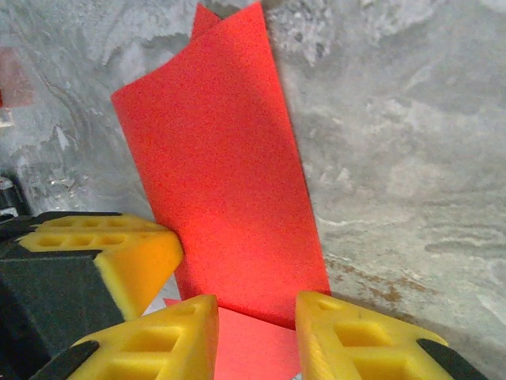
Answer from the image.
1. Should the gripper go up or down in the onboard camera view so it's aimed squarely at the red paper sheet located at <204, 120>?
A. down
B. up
B
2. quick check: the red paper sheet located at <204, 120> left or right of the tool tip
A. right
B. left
B
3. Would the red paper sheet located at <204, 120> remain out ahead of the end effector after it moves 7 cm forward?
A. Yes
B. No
B
